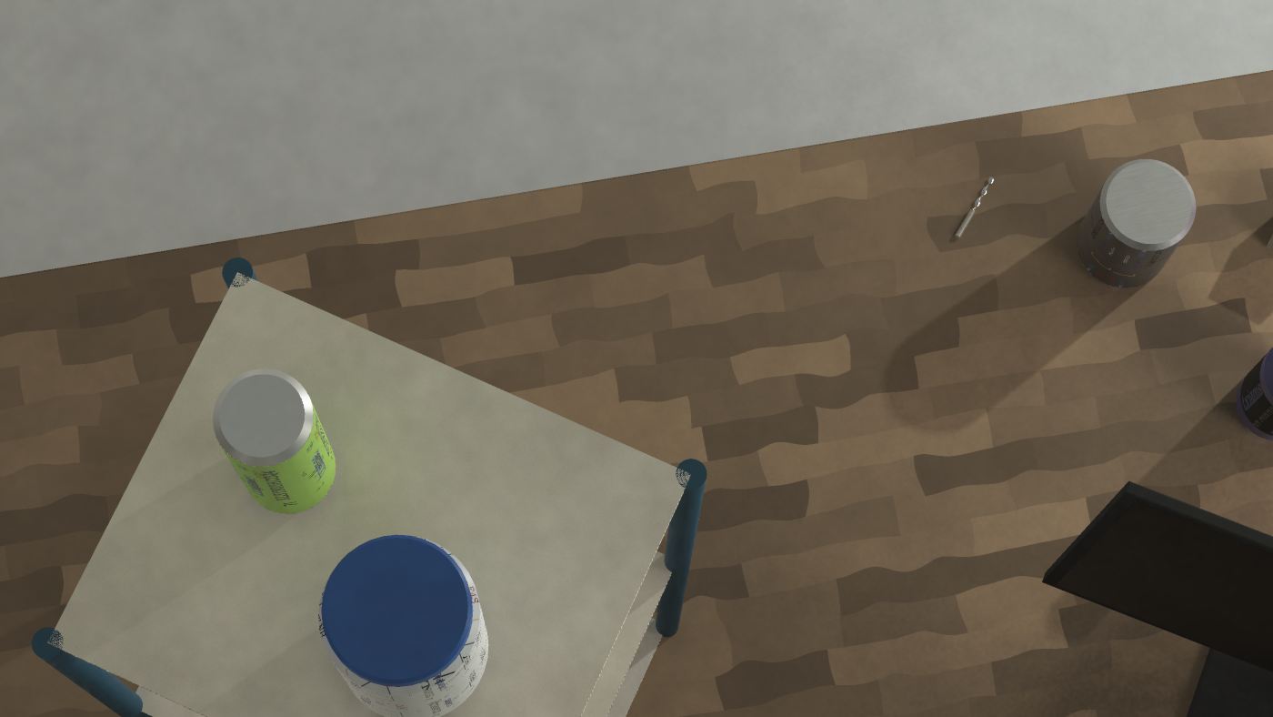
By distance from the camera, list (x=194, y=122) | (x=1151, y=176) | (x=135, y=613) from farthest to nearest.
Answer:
(x=194, y=122) → (x=1151, y=176) → (x=135, y=613)

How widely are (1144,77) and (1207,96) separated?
2.788 ft

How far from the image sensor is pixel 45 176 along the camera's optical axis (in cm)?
298.2

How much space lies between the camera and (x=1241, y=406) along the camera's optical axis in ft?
6.933

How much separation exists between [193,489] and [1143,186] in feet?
2.801

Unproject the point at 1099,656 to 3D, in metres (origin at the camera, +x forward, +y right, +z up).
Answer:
(2.075, 0.359, -0.231)

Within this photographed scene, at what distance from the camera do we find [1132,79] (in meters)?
3.030

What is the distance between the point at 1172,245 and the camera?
6.725ft

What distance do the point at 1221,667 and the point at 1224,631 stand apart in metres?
0.184

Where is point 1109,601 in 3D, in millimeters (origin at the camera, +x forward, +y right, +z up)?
(1940, 343, -176)

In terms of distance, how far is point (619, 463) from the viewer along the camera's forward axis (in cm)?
154.3

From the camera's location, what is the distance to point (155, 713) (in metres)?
1.775

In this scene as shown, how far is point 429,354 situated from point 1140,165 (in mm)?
575

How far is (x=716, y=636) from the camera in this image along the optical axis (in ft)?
6.808

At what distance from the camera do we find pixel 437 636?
1.377 metres

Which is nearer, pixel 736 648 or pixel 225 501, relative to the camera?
pixel 225 501

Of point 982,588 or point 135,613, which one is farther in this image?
point 982,588

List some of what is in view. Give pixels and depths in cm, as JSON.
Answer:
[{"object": "jar", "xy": [405, 627], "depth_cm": 137.7}]
